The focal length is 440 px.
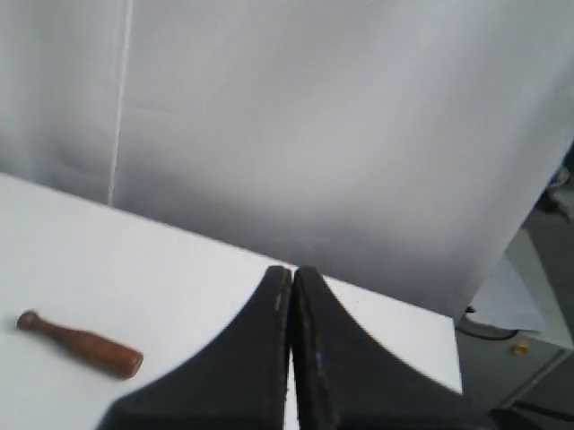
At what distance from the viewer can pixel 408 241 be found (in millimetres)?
746

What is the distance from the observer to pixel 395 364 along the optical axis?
7.0cm

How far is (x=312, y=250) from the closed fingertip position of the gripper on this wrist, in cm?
68.1

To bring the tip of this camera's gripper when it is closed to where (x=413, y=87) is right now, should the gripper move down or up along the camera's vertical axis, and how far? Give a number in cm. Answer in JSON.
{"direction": "up", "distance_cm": 18.4}

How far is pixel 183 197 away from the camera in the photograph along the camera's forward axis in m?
0.775

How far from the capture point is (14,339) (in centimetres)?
52.2

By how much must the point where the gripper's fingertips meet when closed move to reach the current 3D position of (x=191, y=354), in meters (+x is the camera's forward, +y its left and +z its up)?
(0.444, 0.122, -0.166)

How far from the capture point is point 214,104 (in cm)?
66.5

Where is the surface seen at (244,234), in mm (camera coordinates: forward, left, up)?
(800, 76, -67)

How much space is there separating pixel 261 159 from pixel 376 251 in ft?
0.848

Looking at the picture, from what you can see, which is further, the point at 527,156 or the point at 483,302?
the point at 483,302

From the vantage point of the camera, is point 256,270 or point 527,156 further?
point 256,270

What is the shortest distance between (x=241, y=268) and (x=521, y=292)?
2.520 ft

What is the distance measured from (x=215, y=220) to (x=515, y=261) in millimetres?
893

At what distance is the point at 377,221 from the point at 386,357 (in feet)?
2.218

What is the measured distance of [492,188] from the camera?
26.18 inches

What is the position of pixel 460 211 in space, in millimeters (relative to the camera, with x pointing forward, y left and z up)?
(697, -273, -23)

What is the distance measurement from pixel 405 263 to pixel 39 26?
67.7cm

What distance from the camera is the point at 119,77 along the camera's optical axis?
66.1 centimetres

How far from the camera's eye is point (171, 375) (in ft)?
0.212

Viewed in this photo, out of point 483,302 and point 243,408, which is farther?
point 483,302

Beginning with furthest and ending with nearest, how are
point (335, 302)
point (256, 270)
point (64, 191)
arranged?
point (64, 191)
point (256, 270)
point (335, 302)

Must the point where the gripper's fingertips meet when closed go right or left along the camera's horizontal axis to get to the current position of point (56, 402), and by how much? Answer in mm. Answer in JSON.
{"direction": "left", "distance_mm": 249}

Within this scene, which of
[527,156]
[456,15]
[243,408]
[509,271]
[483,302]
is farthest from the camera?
[509,271]

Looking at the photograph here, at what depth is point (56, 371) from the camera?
0.506 m

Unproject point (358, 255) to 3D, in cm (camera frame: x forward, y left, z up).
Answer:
(78.4, -12.8, -10.4)

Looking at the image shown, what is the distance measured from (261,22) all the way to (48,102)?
36.6 cm
